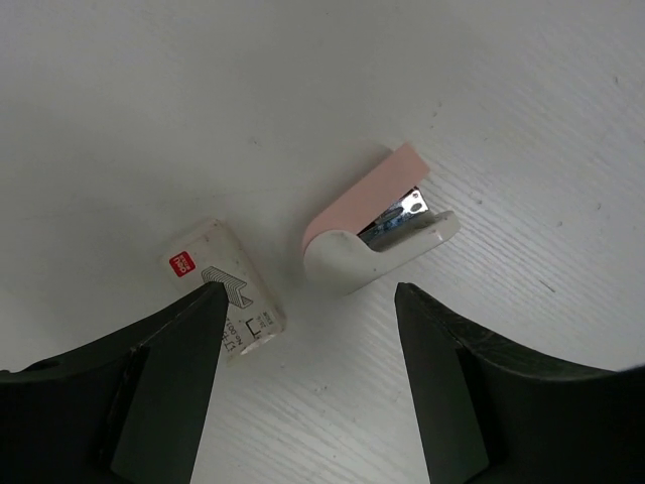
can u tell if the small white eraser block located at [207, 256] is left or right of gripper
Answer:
Left.
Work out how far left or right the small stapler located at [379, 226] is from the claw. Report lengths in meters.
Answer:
Right: 0.028 m.
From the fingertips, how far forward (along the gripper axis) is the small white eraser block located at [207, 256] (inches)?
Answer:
Approximately 0.7 in.
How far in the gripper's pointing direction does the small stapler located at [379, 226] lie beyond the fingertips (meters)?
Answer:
Approximately 0.025 m.
